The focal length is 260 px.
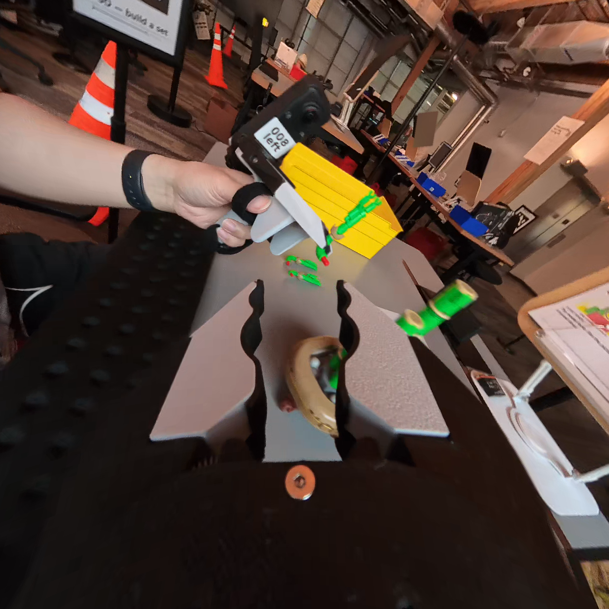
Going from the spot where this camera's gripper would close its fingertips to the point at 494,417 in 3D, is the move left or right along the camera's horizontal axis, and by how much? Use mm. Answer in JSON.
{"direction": "right", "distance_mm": 327}

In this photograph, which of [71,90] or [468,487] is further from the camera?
[71,90]

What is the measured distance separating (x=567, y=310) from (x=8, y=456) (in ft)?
2.142

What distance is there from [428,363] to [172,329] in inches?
8.67

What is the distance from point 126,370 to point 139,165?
200 mm

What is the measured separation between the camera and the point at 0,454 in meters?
0.137

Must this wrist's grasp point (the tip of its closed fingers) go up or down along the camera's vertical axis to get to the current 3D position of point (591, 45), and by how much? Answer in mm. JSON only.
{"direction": "up", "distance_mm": 2963}

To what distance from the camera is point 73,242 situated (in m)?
0.380

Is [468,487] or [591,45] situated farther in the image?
[591,45]

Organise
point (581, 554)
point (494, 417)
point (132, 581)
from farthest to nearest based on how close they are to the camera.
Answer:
point (494, 417) → point (581, 554) → point (132, 581)

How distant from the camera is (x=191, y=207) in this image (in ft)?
0.905

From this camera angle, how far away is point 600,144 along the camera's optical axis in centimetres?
454.7

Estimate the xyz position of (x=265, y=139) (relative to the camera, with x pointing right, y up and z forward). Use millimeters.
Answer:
(-43, 180, 280)

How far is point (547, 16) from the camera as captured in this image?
3753 mm

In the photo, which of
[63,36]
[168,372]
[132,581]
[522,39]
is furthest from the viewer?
[522,39]

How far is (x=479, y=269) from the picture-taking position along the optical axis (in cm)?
278.5

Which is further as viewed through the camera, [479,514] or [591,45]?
[591,45]

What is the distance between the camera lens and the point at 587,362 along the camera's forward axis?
0.365 metres

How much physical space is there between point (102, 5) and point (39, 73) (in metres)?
2.044

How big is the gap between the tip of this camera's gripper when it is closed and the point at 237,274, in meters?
0.226

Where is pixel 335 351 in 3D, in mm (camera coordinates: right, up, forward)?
(34, -51, 278)

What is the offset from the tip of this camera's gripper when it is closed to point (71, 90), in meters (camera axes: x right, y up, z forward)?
(-1.682, 1.533, 1.693)

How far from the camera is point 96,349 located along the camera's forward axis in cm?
19.1

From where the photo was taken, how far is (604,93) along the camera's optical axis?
2441mm

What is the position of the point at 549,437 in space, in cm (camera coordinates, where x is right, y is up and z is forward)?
(46.3, -25.1, 48.3)

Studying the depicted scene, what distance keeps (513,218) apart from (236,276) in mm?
3643

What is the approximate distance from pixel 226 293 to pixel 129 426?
268 millimetres
